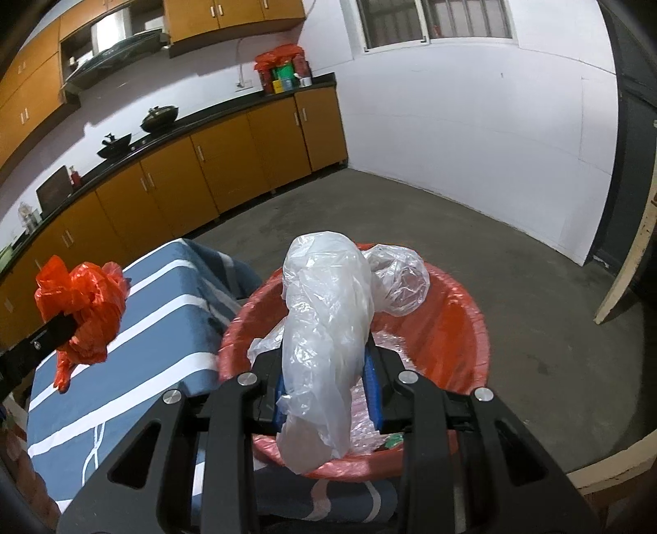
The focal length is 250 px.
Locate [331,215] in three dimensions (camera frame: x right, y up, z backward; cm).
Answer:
(1.6, 30.8, -149.3)

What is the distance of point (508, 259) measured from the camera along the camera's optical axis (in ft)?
3.024

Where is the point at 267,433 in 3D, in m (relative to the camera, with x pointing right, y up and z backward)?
(-0.018, -0.049, -0.062)

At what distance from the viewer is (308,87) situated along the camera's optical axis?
5.097 ft

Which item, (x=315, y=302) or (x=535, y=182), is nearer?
(x=315, y=302)

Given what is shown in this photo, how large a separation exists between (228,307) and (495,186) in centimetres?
132.0

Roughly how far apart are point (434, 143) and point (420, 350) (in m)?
1.354

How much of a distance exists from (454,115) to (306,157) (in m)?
1.166

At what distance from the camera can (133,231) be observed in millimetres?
1348

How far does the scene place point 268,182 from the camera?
178.6 centimetres

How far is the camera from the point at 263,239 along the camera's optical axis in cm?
143.4

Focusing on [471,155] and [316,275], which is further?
[471,155]

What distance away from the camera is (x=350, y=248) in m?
0.104

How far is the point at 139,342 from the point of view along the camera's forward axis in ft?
0.925

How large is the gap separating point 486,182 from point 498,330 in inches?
32.52

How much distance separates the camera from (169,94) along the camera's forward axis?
1.405 metres

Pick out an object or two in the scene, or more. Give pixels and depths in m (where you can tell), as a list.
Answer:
- clear plastic bag (328,311)
- red basin (472,311): 0.232 m

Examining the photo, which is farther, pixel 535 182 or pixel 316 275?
pixel 535 182
